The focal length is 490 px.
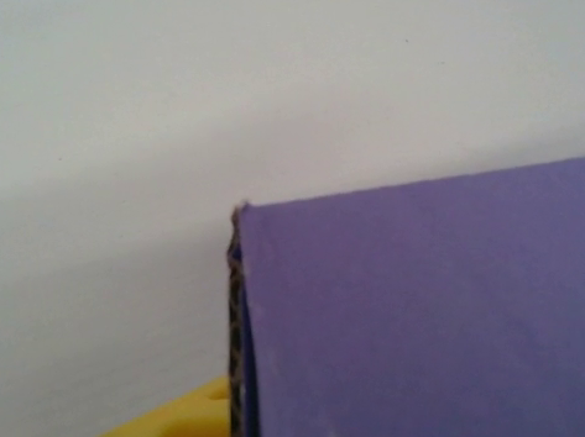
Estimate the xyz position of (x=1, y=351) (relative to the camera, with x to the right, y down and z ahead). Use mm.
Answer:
(-81, 37, 133)

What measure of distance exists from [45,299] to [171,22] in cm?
13.7

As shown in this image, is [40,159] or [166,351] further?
[40,159]

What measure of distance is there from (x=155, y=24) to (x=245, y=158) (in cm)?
8.9

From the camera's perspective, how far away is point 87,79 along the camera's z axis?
19.5 cm

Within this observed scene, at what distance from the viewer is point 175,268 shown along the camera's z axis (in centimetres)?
15.0

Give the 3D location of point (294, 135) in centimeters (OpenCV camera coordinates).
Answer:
(0.1, -3.1, 18.3)

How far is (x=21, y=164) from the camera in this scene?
169 mm

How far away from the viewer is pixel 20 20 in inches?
8.42

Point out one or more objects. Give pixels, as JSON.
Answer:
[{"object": "purple panel", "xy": [465, 356]}]

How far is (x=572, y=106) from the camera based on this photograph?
200 mm

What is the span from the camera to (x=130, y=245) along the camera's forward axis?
15.4 centimetres

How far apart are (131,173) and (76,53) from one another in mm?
73

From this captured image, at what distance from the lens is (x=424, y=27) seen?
0.738ft

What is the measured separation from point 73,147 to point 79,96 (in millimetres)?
27

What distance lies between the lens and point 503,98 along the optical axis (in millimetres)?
201

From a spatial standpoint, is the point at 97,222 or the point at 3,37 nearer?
the point at 97,222

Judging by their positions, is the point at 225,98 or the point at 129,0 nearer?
the point at 225,98
